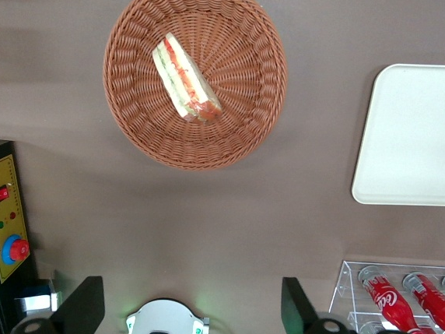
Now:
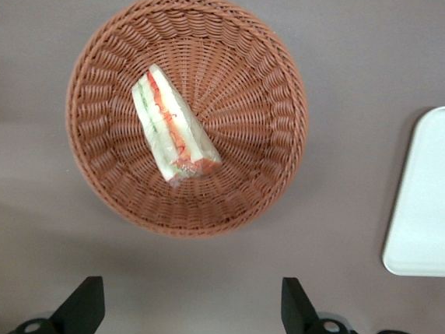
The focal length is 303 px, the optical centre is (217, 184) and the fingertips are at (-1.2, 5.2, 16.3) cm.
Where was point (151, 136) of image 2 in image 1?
[169, 86]
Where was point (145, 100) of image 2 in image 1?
[163, 60]
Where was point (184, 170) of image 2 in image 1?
[195, 109]
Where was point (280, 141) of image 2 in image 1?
[267, 93]
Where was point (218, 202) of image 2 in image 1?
[219, 143]
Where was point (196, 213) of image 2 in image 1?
[202, 152]
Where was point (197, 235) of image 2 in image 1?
[203, 168]
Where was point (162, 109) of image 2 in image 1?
[177, 66]
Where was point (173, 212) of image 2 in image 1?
[184, 151]
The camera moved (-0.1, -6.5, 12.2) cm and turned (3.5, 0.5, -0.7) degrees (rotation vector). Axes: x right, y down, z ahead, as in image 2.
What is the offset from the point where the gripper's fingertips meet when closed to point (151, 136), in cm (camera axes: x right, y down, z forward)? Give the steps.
In image 1: (169, 86)
Lens distortion: small
Without the rotation = (169, 86) rotated by (-3.5, -0.5, 0.7) degrees = (168, 105)
Parallax in y = 105 - 136 = -31 px
Pixels from centre = 105 - 184 = -79 px
Depth = (focal length × move down - pixels from centre × move ahead) / parallax = (303 × (-6.5) - (-79) × 12.2) / (-31) = (-1969.5 - (-963.8)) / (-31) = -1005.7 / (-31) = 32.4 cm
Right of the camera = (x - centre x) × depth / focal length = (151 - 217) × 32.4 / 303 = -7.1 cm
Down from the camera = (y - centre y) × depth / focal length = (136 - 184) × 32.4 / 303 = -5.1 cm
From the fingertips = (right, down, depth) - fingertips = (-7.1, -5.1, 32.4) - (-1.2, 5.2, 16.3) = (-5.9, -10.3, 16.1) cm
Between the fingers? no
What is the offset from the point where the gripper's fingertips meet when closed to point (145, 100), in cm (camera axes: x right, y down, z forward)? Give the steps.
In image 1: (163, 60)
Lens distortion: small
Without the rotation = (163, 60) rotated by (-3.5, -0.5, 0.7) degrees = (163, 80)
Parallax in y = 80 - 100 = -20 px
Pixels from centre = 80 - 184 = -104 px
Depth = (focal length × move down - pixels from centre × move ahead) / parallax = (303 × (-6.5) - (-104) × 12.2) / (-20) = (-1969.5 - (-1268.8)) / (-20) = -700.7 / (-20) = 35.0 cm
Right of the camera = (x - centre x) × depth / focal length = (145 - 217) × 35.0 / 303 = -8.3 cm
Down from the camera = (y - centre y) × depth / focal length = (100 - 184) × 35.0 / 303 = -9.7 cm
From the fingertips = (right, down, depth) - fingertips = (-8.3, -9.7, 35.0) - (-1.2, 5.2, 16.3) = (-7.1, -14.9, 18.7) cm
Between the fingers? no
